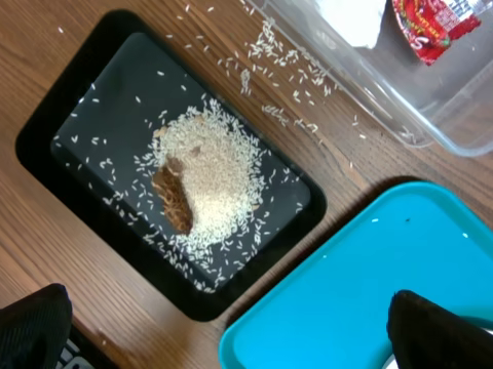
How long is a straight line from the fingertips to the black tray at <110, 67>?
A: 6.0 in B: 1.5 in C: 3.0 in D: 12.2 in
D
Left/right offset of the small red wrapper at <437, 21> with respect to the end effector?
A: left 6.8 in B: right 6.8 in
B
Depth to the small red wrapper at <437, 21>, please.
A: 24.8 in B: 10.9 in C: 16.4 in
B
Up-down offset from the TCP line to the small red wrapper at <437, 21>, per the wrist camera?
A: up 2.9 in B: down 2.9 in
A
